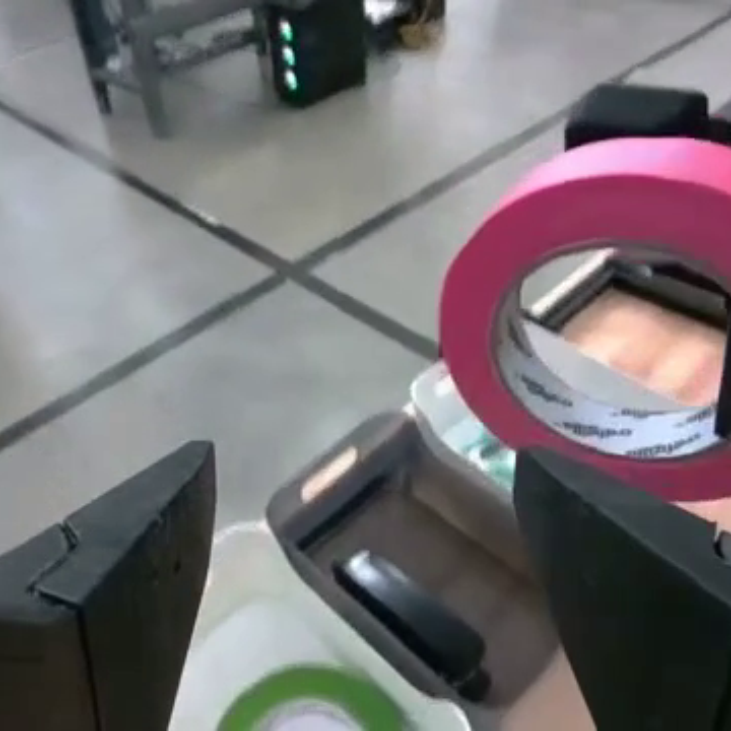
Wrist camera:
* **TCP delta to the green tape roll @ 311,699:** left by 0.9 cm, then down by 27.6 cm, then forward by 21.7 cm
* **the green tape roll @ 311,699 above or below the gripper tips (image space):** below
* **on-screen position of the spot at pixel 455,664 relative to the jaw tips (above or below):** below
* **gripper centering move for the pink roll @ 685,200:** right by 8.5 cm, then up by 4.0 cm
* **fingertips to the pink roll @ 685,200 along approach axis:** 7.3 cm
